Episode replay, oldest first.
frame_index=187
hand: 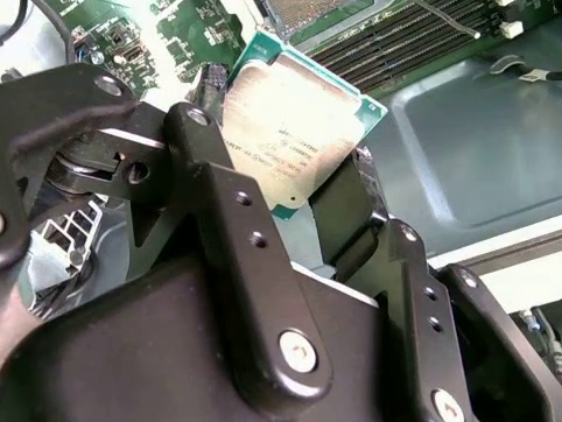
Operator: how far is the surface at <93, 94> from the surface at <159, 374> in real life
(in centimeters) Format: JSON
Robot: {"answer_cm": 6.5}
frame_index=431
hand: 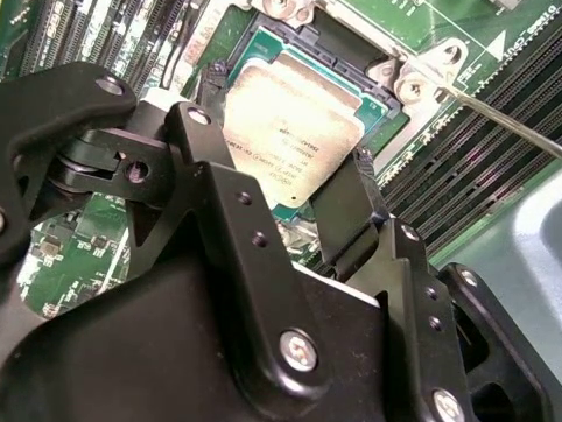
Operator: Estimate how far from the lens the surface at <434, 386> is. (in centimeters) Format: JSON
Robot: {"answer_cm": 7.8}
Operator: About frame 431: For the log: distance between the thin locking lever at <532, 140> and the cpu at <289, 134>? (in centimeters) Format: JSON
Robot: {"answer_cm": 6.4}
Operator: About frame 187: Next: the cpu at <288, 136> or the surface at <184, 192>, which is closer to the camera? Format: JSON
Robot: {"answer": "surface at <184, 192>"}
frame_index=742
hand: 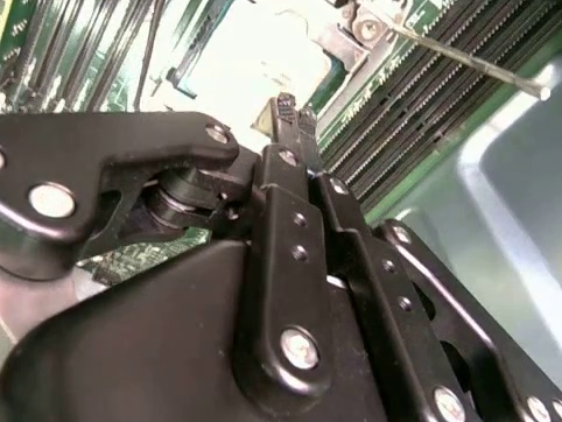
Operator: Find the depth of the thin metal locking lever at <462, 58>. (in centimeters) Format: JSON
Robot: {"answer_cm": 13.2}
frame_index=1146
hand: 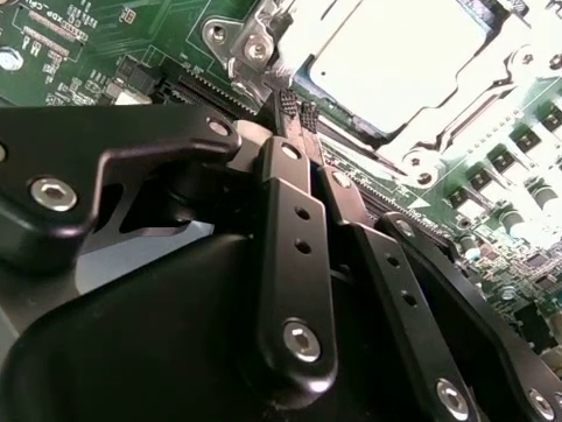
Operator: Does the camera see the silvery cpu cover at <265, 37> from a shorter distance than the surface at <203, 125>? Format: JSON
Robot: {"answer": false}
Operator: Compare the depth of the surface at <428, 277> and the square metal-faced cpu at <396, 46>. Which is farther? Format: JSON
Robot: {"answer": "square metal-faced cpu at <396, 46>"}
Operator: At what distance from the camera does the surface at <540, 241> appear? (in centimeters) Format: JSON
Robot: {"answer_cm": 20.5}
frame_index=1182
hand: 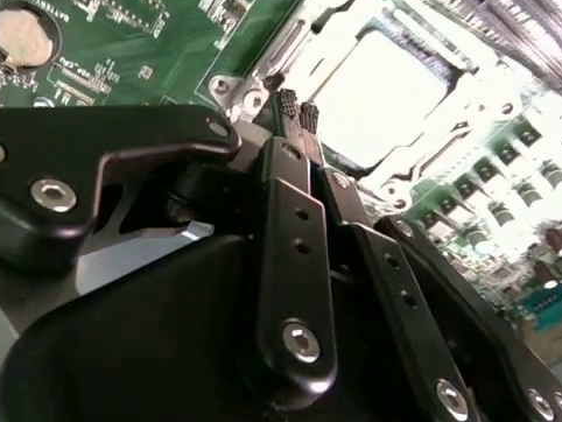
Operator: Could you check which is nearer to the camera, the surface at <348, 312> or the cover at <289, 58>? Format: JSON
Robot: {"answer": "surface at <348, 312>"}
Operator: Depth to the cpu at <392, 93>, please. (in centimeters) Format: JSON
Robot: {"answer_cm": 16.9}
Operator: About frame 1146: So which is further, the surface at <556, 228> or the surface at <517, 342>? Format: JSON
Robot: {"answer": "surface at <556, 228>"}
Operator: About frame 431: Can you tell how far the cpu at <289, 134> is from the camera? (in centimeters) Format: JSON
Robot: {"answer_cm": 14.2}
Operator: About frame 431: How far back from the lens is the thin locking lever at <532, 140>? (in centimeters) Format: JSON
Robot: {"answer_cm": 11.1}
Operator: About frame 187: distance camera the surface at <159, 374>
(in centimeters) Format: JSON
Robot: {"answer_cm": 6.0}
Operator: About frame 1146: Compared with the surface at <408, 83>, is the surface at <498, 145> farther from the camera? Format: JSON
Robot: {"answer": true}
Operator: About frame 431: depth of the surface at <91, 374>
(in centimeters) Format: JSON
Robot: {"answer_cm": 5.5}
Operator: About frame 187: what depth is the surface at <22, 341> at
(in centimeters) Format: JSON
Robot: {"answer_cm": 5.9}
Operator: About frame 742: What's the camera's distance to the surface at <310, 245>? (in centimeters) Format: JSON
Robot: {"answer_cm": 9.4}
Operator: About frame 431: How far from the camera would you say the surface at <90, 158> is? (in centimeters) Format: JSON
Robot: {"answer_cm": 10.3}
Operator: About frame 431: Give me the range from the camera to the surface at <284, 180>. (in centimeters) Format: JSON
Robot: {"answer_cm": 15.7}
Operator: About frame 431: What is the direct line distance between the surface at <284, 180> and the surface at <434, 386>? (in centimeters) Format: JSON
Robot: {"answer_cm": 9.1}
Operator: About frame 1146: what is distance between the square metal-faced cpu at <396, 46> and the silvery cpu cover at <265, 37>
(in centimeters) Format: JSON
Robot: {"answer_cm": 4.0}
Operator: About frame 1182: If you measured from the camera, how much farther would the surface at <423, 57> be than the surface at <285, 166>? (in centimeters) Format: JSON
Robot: {"answer_cm": 4.7}
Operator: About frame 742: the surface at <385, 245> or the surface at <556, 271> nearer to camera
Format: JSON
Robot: {"answer": "surface at <385, 245>"}
